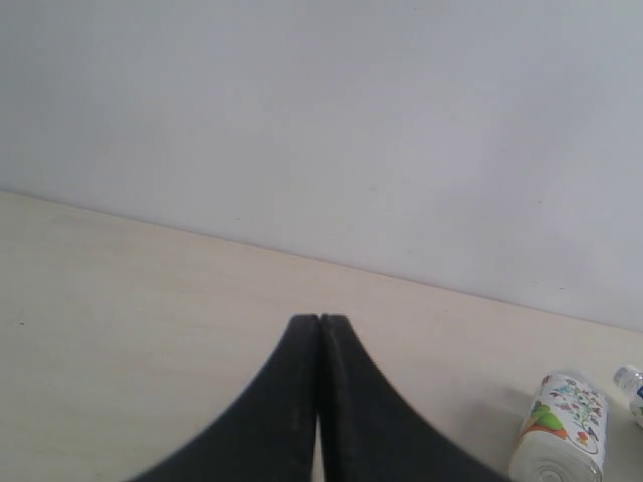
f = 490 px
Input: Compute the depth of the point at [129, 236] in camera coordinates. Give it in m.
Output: 0.624
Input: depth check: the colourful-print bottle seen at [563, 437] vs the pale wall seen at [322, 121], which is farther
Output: pale wall
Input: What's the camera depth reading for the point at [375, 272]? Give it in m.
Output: 0.714
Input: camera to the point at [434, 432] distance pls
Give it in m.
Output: 0.072
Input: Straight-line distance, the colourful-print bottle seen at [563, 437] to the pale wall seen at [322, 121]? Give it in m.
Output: 0.416
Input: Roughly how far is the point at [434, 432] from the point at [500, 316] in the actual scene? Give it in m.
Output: 0.679
